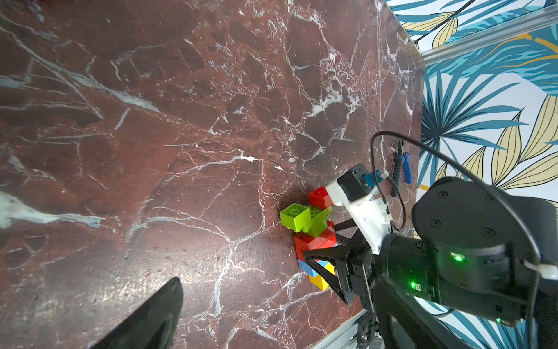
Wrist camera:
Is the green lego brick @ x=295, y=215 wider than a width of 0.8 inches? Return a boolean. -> true
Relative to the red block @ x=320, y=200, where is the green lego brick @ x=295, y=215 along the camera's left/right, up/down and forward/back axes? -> 1.7 inches left; 0.6 inches down; 1.3 inches back
